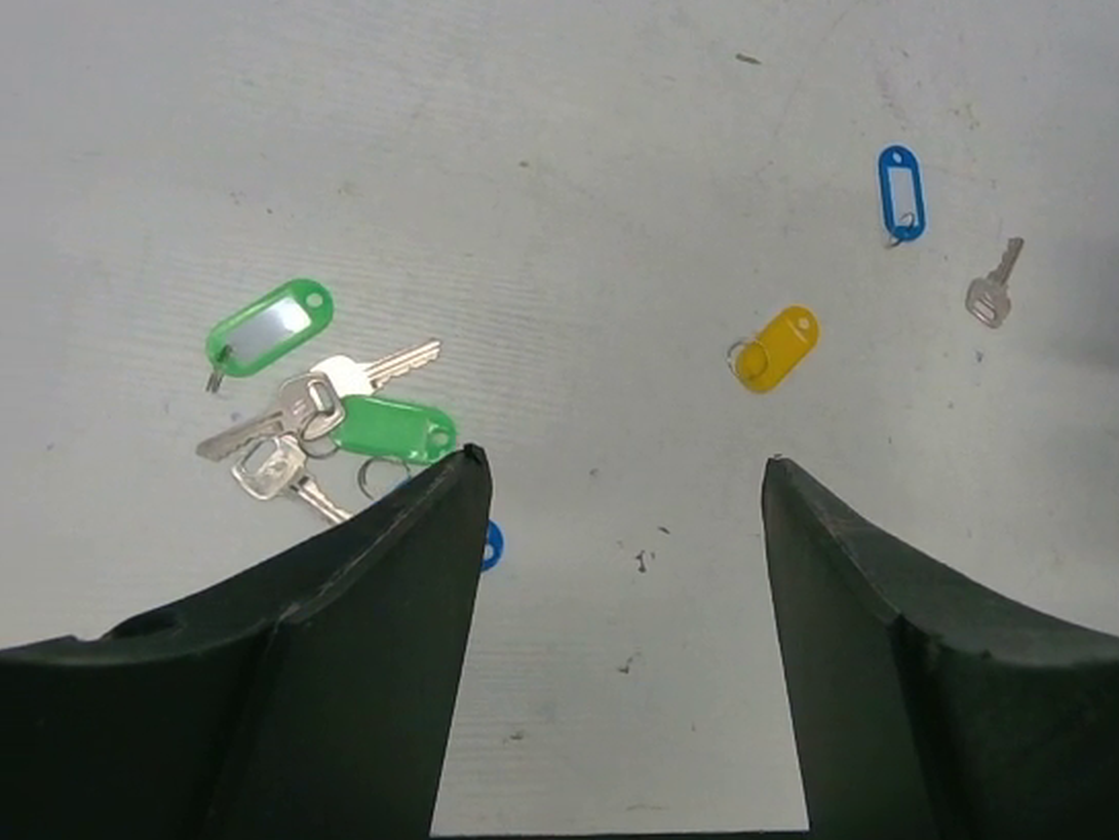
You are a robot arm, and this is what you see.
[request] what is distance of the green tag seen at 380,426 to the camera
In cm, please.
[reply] around 31.2 cm
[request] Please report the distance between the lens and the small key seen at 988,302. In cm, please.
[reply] around 40.7 cm
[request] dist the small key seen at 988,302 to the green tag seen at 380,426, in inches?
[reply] around 11.7 in
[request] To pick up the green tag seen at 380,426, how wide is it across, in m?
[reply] around 0.021 m
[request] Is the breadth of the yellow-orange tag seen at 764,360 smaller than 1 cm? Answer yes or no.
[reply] no
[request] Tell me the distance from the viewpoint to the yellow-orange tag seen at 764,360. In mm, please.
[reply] around 365 mm
